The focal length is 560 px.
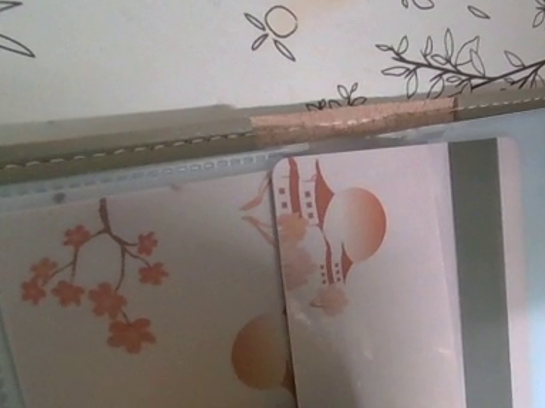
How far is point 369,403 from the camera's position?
10.0 centimetres

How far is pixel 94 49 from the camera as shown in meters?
0.093

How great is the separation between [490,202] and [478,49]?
33mm

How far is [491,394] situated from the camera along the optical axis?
0.110 metres

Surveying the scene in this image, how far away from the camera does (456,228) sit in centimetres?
10.6

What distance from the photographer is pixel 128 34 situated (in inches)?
3.72

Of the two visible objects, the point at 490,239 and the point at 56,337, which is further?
the point at 490,239

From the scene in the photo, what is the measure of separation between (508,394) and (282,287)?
0.191ft

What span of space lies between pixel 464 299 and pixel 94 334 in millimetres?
69

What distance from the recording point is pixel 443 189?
0.105 m

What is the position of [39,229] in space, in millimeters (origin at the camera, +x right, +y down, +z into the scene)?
(-34, 4, 87)

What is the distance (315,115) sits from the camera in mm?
105

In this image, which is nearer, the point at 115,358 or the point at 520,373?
the point at 115,358

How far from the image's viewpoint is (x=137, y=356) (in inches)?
3.50

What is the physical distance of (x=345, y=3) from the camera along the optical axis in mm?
106

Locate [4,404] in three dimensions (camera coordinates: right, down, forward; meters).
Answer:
(-0.039, 0.030, 0.084)

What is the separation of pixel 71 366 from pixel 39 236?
2.0cm

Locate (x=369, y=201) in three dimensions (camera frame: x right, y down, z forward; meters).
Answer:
(0.018, 0.000, 0.099)

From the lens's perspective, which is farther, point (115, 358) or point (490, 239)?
point (490, 239)
